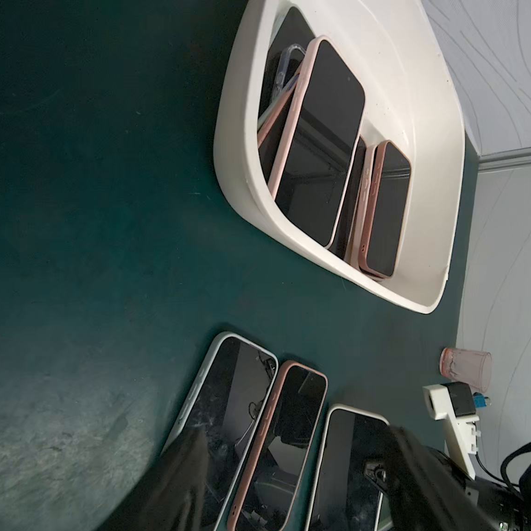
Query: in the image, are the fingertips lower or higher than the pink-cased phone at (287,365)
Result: Lower.
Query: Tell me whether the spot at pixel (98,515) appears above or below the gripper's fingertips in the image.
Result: Below.
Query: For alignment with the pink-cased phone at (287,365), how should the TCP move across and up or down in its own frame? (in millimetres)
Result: 9 mm to the left, 126 mm down.
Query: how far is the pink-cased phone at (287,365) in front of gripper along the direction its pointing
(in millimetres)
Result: About 168 mm.
